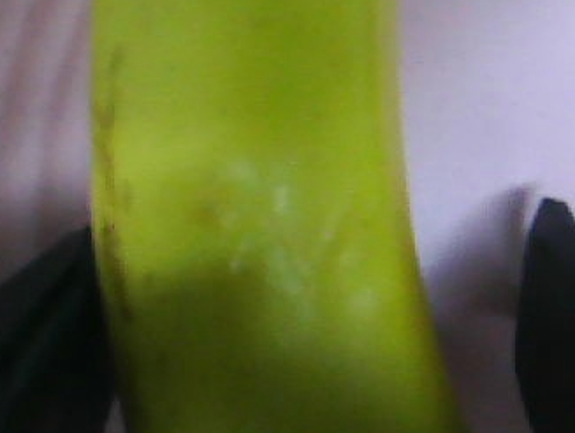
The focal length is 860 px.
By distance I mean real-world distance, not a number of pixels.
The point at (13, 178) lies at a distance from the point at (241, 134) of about 43 mm.
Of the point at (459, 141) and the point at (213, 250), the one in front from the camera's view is the point at (213, 250).
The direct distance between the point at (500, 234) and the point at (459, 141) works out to 16 mm.
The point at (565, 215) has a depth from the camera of 124 mm.
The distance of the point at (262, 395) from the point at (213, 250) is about 16 mm.
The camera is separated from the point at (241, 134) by 95 mm.
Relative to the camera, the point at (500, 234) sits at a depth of 135 mm.
